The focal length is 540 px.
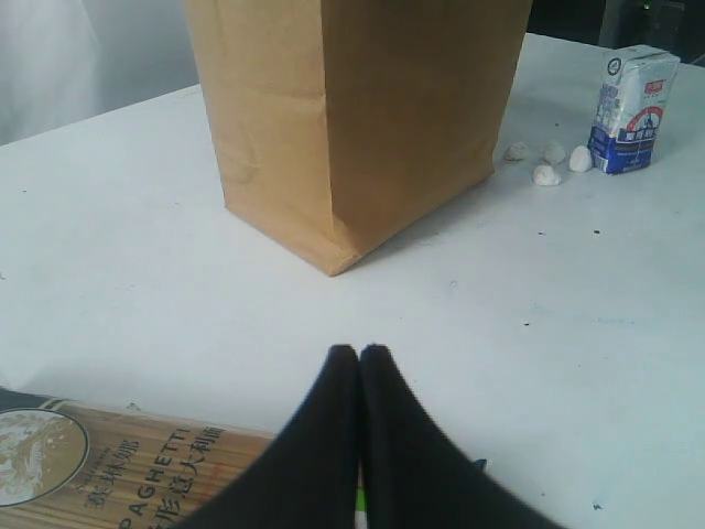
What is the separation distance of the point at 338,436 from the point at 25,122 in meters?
0.80

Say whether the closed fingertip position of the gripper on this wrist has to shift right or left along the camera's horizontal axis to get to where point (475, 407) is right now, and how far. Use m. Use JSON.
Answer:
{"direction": "right", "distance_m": 0.067}

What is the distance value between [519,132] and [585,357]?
318 millimetres

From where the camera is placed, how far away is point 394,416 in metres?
0.09

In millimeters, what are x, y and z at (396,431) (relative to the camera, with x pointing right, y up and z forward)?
(7, -29, 81)

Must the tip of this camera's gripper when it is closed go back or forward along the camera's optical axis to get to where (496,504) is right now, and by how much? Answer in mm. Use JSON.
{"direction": "back", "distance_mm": 57}

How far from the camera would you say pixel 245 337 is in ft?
1.17

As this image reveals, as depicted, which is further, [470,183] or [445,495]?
[470,183]

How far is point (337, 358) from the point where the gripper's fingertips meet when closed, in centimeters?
1.5

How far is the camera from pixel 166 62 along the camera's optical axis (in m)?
0.78

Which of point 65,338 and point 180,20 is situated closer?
point 65,338

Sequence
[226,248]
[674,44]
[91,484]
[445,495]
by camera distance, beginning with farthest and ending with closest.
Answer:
[674,44], [226,248], [91,484], [445,495]

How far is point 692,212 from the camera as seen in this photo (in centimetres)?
44.5

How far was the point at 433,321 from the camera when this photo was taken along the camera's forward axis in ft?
1.18

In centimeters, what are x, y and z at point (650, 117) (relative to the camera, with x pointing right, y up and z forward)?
(25.5, 10.4, 46.6)

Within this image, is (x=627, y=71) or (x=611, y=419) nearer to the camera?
(x=611, y=419)

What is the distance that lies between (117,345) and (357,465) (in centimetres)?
31.2

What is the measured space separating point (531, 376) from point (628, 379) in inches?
2.10

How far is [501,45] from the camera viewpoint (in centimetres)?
40.8

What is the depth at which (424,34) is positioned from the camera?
34.9 cm

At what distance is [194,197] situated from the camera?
1.680ft

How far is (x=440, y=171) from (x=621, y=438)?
231 millimetres

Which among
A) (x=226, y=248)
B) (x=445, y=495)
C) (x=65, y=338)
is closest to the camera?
(x=445, y=495)

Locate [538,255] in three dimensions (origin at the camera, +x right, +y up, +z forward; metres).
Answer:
(0.141, -0.011, 0.411)

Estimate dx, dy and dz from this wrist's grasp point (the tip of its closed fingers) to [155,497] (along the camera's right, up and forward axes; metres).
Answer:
(-0.086, -0.079, 0.116)

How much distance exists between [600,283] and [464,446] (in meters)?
0.17

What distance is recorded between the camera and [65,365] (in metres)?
0.35
